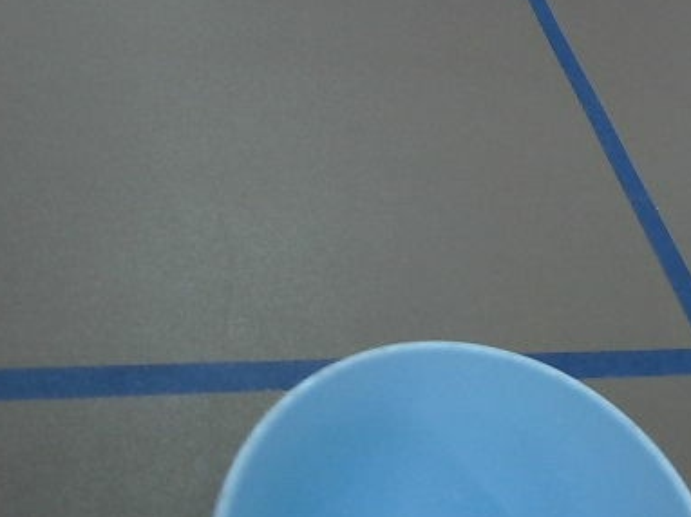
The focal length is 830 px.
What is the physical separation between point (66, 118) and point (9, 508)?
0.151 meters

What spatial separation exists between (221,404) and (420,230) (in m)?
0.097

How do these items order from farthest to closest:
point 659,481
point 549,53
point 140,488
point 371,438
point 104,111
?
point 549,53 > point 104,111 > point 140,488 > point 371,438 > point 659,481

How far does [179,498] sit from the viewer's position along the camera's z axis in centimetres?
21.3

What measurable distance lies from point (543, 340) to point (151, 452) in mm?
123

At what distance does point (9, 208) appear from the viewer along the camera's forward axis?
27.4 centimetres

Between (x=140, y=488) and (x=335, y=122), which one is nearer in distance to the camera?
(x=140, y=488)

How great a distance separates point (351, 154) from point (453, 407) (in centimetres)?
17.4

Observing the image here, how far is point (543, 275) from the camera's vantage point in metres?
0.283

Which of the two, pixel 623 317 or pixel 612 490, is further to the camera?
pixel 623 317

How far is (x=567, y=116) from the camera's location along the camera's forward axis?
0.352 m

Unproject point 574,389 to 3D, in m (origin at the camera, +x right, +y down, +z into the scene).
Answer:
(0.040, 0.023, 0.143)

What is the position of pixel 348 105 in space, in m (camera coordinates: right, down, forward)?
(0.001, -0.062, 0.336)

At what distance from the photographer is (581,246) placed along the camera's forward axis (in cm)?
29.6

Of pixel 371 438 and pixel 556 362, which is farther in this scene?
pixel 556 362

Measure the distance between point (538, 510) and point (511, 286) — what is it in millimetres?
125

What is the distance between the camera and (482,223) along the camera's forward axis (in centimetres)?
29.7

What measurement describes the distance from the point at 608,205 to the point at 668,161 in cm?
4.6

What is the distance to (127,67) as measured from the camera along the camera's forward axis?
0.334m

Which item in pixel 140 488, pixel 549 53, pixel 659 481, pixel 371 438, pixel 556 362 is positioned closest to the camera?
pixel 659 481

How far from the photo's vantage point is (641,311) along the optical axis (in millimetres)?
278

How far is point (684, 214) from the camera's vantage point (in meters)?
0.317

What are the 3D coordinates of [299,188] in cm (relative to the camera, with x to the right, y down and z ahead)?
(-1.6, -2.5, 29.8)
